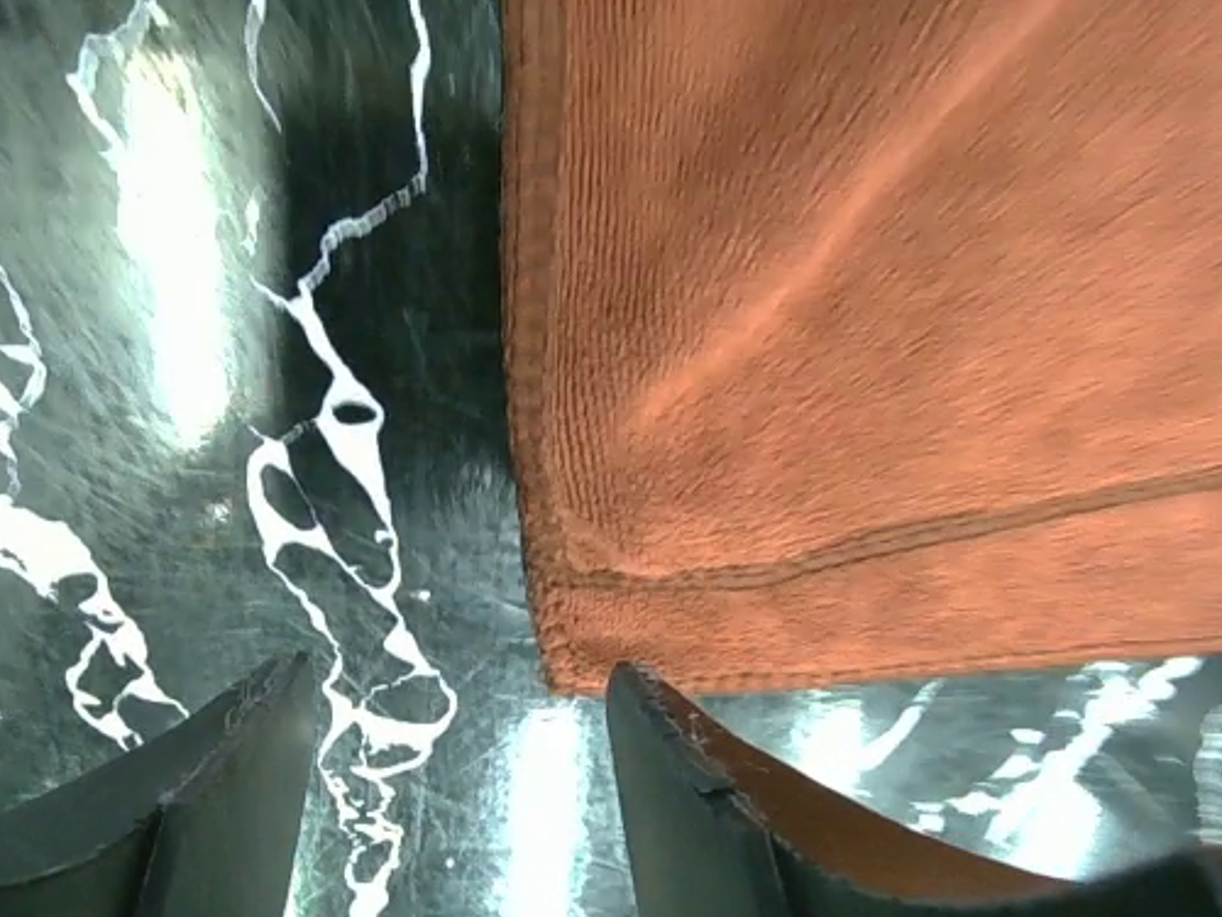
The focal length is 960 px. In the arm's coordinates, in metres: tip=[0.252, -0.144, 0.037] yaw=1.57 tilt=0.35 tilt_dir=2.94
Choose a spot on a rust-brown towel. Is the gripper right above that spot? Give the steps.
Rust-brown towel: pixel (878, 245)
Where the gripper would land: (451, 582)
Error right in the image ~ 0.063 m
Error up in the image ~ 0.062 m
Image right, in the arm's axes = (cos(yaw), sin(yaw)) = (cos(1.57), sin(1.57)) = (0.001, 1.000)
Image up, in the arm's axes = (-sin(yaw), cos(yaw)) = (-1.000, 0.001)
Move = error right * image right + error up * image up = 0.063 * (0.001, 1.000) + 0.062 * (-1.000, 0.001) = (-0.062, 0.063) m
New position = tip + move = (0.252, -0.144) + (-0.062, 0.063) = (0.190, -0.081) m
Length of the move = sqrt((-0.062)**2 + 0.063**2) = 0.088 m
Lined up (within 0.02 m)? 0.088 >= 0.02, so no
